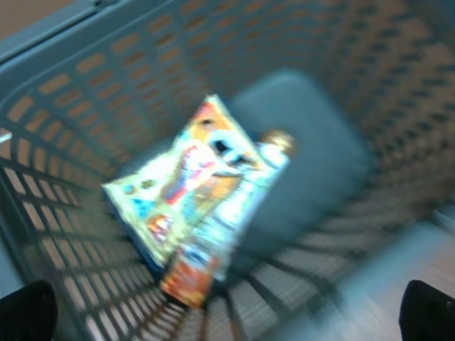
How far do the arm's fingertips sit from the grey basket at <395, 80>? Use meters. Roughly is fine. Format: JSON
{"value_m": 0.37}
